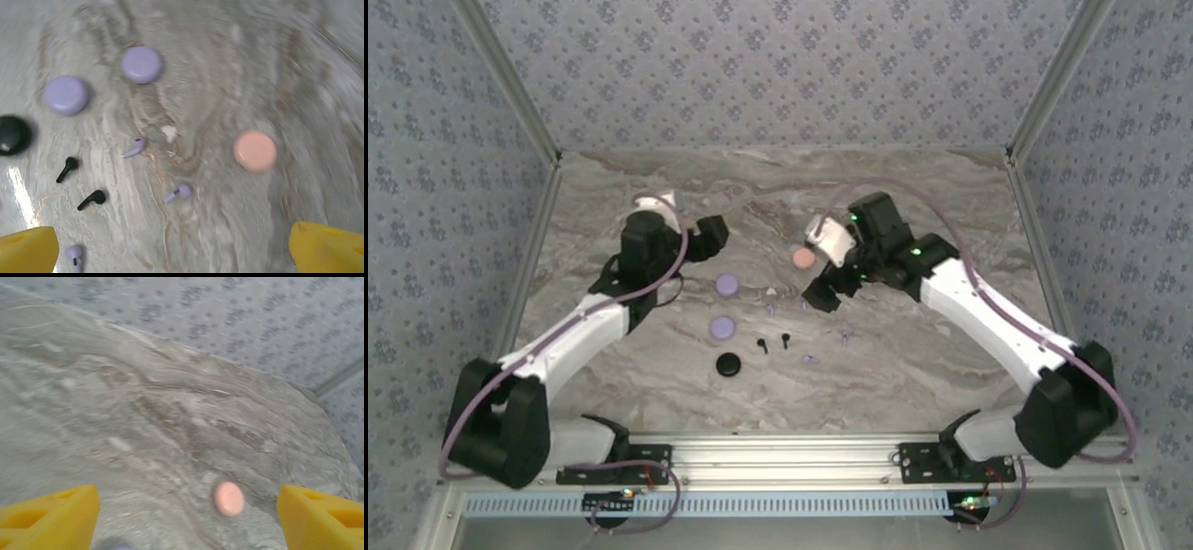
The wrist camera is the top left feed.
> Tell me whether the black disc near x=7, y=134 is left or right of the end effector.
left
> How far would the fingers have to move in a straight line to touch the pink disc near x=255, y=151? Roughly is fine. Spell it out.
twenty centimetres
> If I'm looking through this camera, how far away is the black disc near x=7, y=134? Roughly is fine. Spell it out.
twenty-six centimetres
